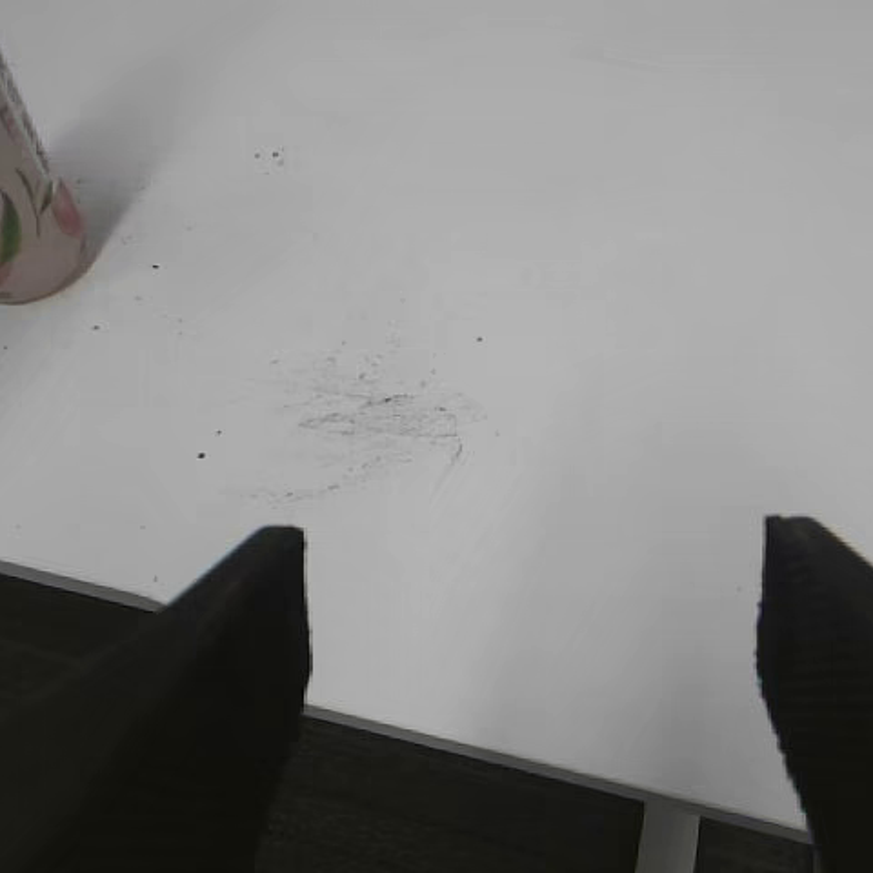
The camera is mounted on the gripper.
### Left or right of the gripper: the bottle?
left

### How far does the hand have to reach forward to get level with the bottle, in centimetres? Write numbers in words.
thirty-one centimetres

